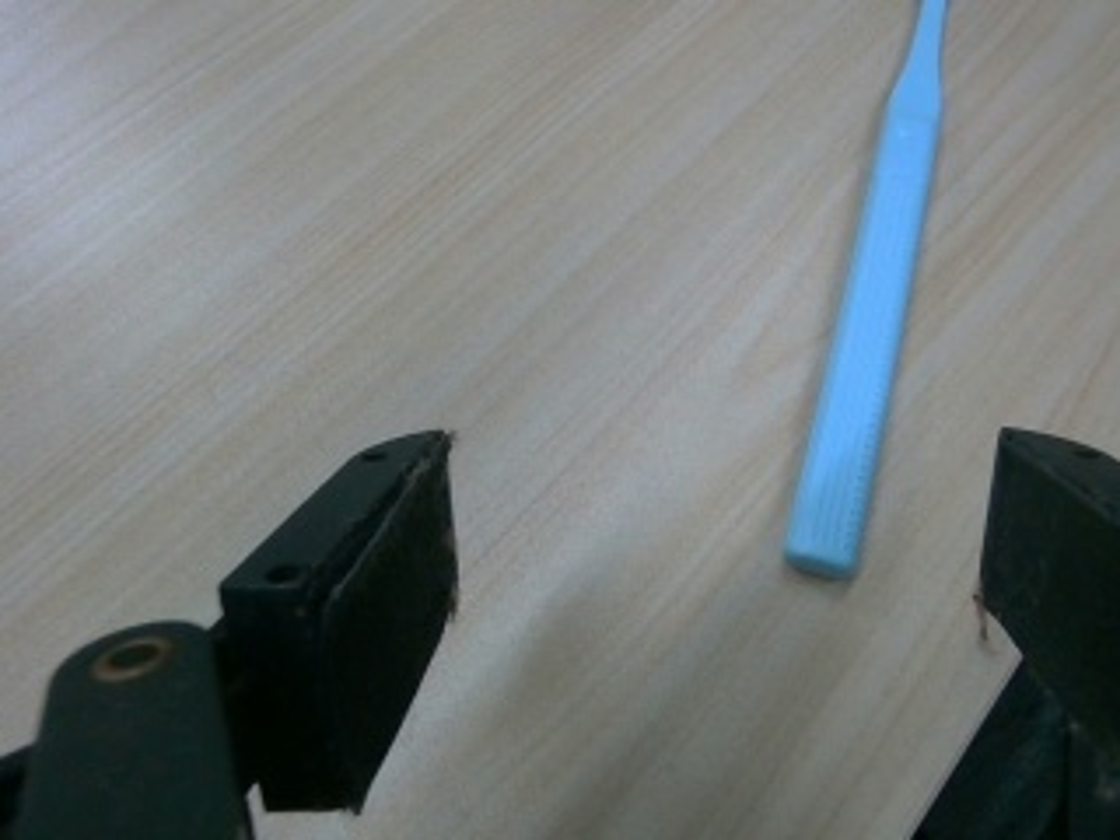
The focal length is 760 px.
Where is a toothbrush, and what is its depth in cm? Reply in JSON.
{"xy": [834, 491], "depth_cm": 13.3}
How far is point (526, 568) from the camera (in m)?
0.132
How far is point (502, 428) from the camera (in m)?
0.143
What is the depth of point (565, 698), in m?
0.123
